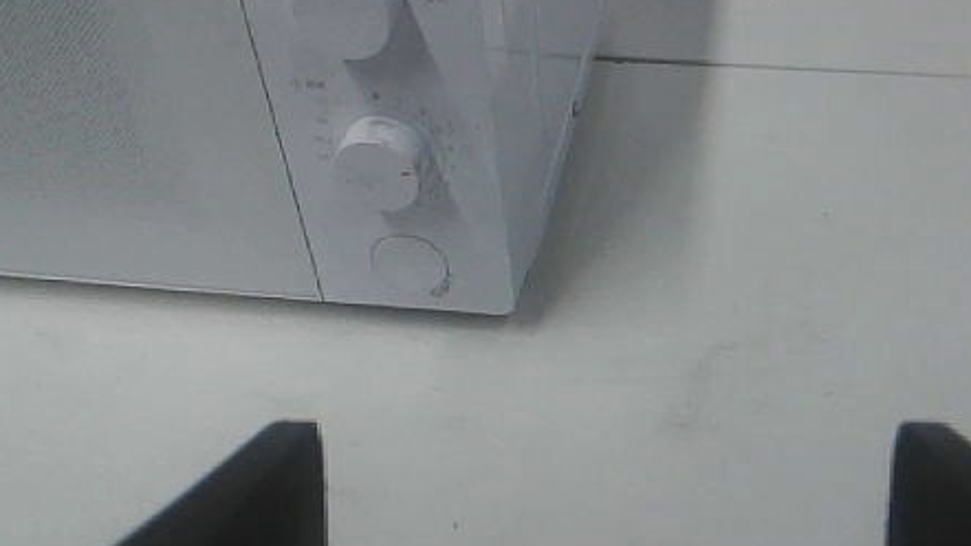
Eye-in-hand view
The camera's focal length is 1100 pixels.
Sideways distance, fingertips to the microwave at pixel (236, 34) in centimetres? Left 13.7 centimeters
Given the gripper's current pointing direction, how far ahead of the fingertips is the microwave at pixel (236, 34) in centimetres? 32.1 centimeters
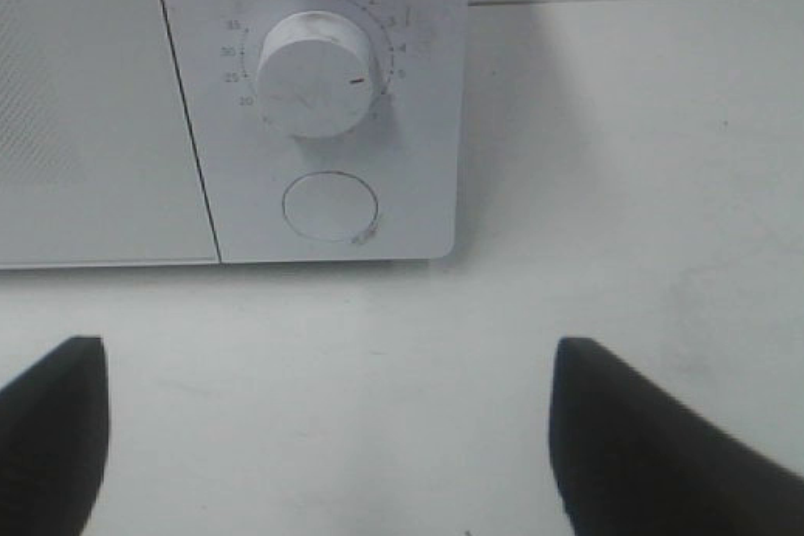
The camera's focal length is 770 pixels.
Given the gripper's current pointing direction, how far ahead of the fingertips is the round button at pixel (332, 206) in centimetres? 16.5 centimeters
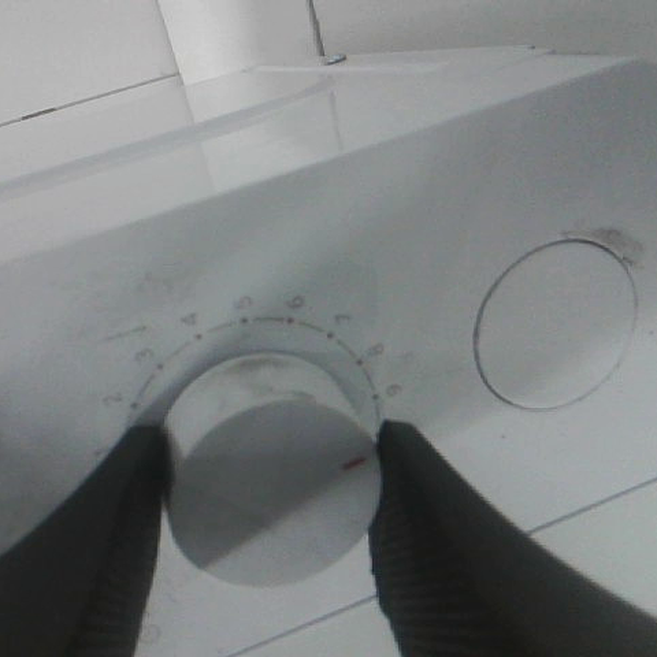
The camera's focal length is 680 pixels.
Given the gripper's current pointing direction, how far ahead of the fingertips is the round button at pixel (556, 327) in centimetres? 2.2 centimeters
